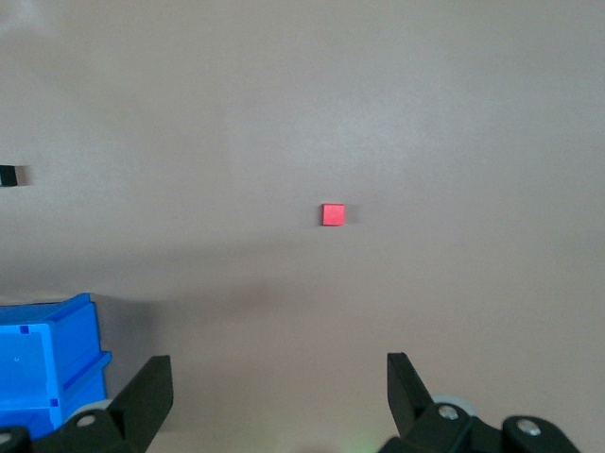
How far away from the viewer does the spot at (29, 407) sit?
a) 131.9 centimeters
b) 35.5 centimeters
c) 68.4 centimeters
c
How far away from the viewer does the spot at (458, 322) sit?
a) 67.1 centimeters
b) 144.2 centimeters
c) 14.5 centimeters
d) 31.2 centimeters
a
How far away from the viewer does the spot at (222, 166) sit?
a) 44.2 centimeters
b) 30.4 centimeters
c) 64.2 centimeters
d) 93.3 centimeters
c
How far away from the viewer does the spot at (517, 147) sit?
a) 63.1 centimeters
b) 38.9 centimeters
a
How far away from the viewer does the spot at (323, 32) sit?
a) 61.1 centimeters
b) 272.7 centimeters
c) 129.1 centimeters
a
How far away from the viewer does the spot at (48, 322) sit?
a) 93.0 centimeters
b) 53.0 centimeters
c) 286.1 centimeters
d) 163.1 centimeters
b
